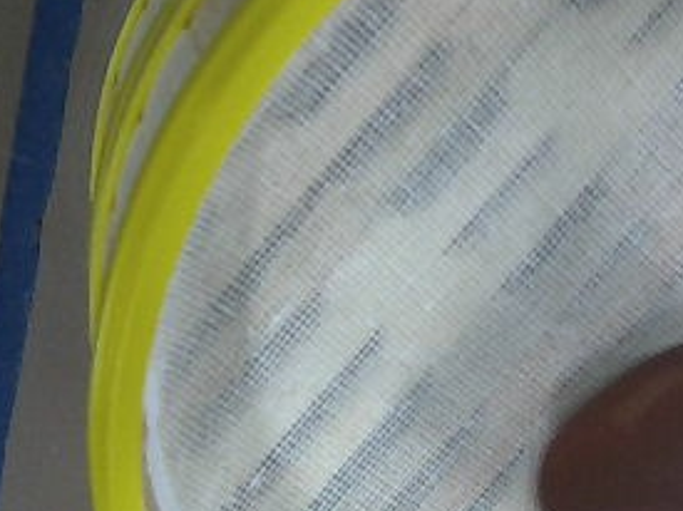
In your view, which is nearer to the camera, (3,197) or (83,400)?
(3,197)

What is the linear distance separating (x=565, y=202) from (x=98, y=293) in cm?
8.6

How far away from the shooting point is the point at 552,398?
0.759 feet

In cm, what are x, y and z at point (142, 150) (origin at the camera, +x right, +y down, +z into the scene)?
(-3.0, -1.6, 18.4)

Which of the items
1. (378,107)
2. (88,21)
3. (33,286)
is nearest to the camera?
(378,107)

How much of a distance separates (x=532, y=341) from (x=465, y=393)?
1.7cm

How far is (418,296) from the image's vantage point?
216 millimetres

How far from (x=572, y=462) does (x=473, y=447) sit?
2.1 centimetres

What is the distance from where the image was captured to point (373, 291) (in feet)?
0.700

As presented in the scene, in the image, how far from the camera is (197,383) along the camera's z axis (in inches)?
8.16

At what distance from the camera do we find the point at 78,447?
31.2cm

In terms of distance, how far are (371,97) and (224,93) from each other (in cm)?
4.1

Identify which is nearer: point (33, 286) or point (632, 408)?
point (632, 408)

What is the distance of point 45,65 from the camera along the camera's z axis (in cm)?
27.4

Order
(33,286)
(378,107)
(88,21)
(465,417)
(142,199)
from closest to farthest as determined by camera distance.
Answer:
1. (142,199)
2. (378,107)
3. (465,417)
4. (88,21)
5. (33,286)

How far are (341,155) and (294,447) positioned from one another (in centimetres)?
5.7

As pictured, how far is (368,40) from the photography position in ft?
0.633

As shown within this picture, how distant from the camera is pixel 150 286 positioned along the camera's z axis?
17.1 cm

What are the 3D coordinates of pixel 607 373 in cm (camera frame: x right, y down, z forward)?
(5.4, 2.4, 23.2)

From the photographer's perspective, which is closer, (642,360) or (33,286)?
(642,360)

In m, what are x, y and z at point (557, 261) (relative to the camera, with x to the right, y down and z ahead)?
(0.042, 0.001, 0.220)

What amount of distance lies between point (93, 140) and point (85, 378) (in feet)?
0.208

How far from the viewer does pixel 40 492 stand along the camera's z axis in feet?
1.035
